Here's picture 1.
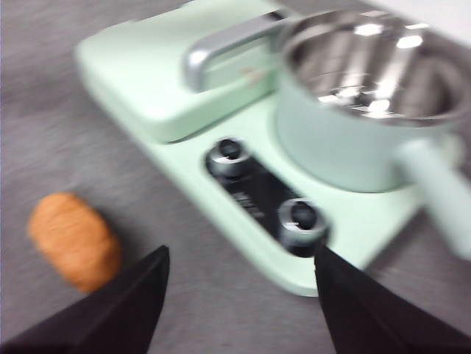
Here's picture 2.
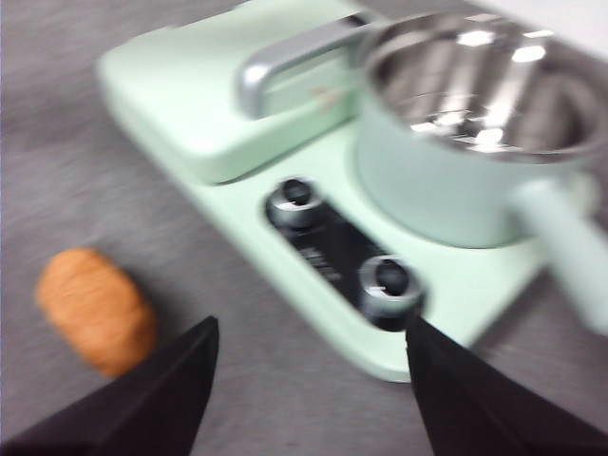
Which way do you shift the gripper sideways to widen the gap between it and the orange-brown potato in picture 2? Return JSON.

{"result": "right"}

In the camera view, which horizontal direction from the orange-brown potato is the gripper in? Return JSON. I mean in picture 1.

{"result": "right"}

